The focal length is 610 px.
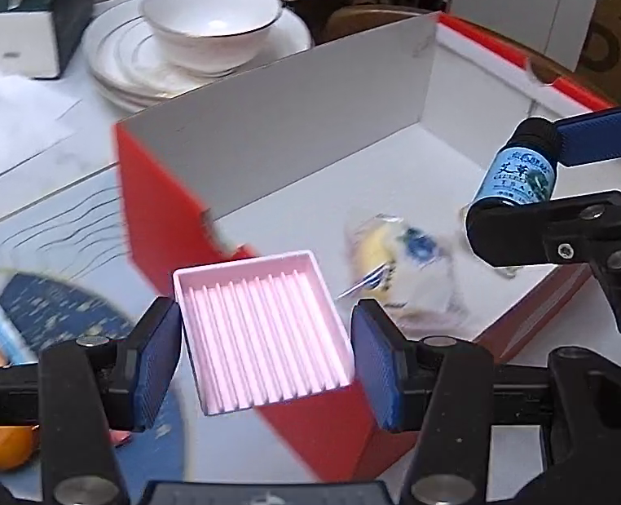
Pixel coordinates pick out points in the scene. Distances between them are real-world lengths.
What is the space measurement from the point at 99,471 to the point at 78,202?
1.264 feet

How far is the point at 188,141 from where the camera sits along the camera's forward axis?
0.357 meters

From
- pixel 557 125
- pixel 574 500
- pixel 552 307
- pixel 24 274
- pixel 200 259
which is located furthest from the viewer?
pixel 24 274

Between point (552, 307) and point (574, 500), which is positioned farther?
point (552, 307)

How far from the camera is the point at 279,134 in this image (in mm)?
409

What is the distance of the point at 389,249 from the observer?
348 millimetres

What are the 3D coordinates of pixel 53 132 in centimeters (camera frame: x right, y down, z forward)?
(-21.4, -9.6, 47.1)

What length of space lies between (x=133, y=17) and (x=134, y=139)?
0.957 ft

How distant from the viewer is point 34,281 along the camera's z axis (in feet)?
1.200

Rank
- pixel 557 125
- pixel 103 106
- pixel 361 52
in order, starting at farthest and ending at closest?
pixel 103 106 → pixel 361 52 → pixel 557 125

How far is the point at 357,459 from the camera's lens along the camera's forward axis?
0.251 meters

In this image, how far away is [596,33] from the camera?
156.3 cm

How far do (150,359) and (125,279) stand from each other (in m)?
0.276

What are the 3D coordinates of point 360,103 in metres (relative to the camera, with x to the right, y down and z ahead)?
(0.038, -0.111, 0.449)

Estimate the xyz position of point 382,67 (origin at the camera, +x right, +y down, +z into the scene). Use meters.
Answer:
(0.055, -0.137, 0.441)

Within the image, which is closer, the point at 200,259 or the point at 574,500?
the point at 574,500

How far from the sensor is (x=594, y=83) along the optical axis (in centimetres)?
164.5

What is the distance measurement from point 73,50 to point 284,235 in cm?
32.0

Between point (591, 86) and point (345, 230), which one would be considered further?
point (591, 86)

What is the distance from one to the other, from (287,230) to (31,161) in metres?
0.212

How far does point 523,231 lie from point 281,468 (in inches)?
7.68

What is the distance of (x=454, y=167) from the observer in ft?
1.592

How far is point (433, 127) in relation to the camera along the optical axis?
20.12 inches
